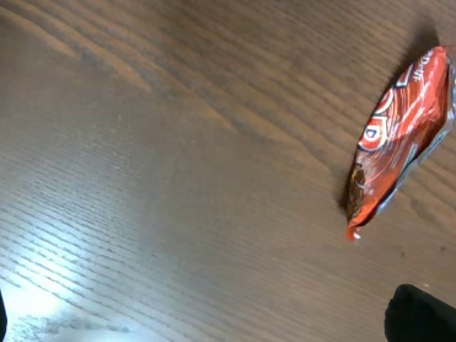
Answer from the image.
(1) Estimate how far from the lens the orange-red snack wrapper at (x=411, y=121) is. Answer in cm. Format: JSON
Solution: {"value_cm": 31.5}
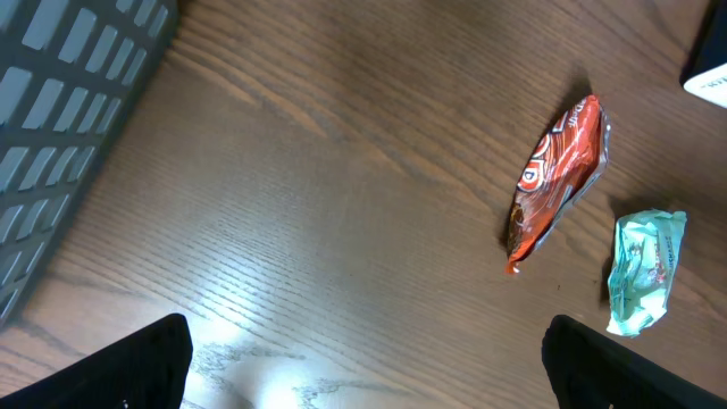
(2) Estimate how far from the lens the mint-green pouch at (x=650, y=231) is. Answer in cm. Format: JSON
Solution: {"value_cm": 31.1}
